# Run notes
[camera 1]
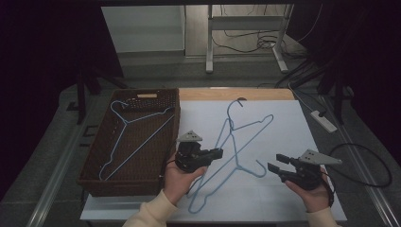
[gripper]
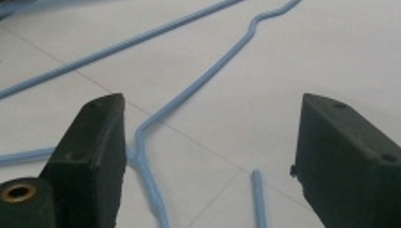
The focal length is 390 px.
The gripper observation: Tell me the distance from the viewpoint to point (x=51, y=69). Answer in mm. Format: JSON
{"result_mm": 298}
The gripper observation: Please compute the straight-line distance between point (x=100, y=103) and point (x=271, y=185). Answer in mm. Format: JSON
{"result_mm": 131}
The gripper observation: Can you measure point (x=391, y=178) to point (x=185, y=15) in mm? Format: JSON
{"result_mm": 278}
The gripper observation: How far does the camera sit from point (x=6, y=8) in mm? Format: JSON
{"result_mm": 357}
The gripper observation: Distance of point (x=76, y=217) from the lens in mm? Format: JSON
{"result_mm": 73}
